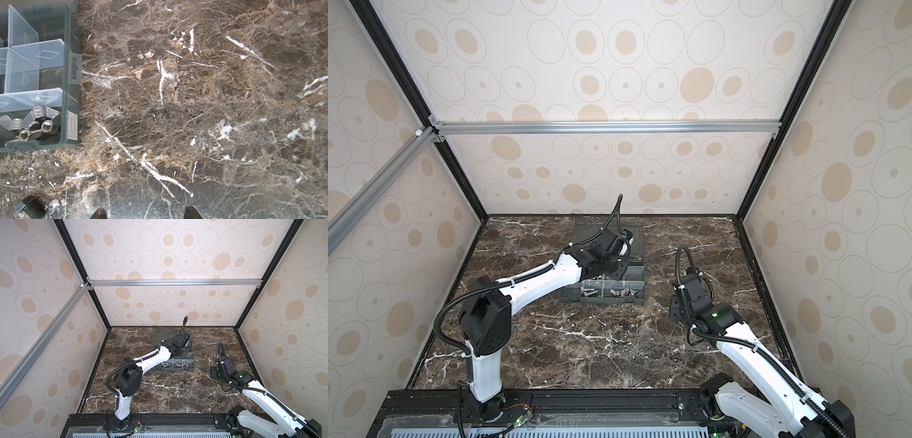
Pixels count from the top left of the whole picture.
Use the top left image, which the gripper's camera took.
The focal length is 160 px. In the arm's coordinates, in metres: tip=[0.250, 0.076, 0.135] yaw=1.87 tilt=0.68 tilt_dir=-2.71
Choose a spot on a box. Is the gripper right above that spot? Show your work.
Box: pixel (74, 97)
Spot straight below the gripper: (154, 185)
Gap right in the image ≈ -0.109 m
Gap up in the image ≈ 0.115 m
Image right, in the arm's axes = (cos(yaw), sin(yaw)) = (cos(1.87), sin(1.87)) = (-0.295, 0.956)
Image up, in the arm's axes = (-sin(yaw), cos(yaw)) = (-0.956, -0.295)
Move = gap right * image right + gap up * image up = -0.109 * (-0.295, 0.956) + 0.115 * (-0.956, -0.295) = (-0.078, -0.138) m
Goal = tip + move = (0.250, 0.076) + (-0.078, -0.138) = (0.172, -0.062) m
Distance to move = sqrt((-0.078)^2 + (-0.138)^2) = 0.159 m
Lined up (within 0.02 m)? 0.159 >= 0.02, so no
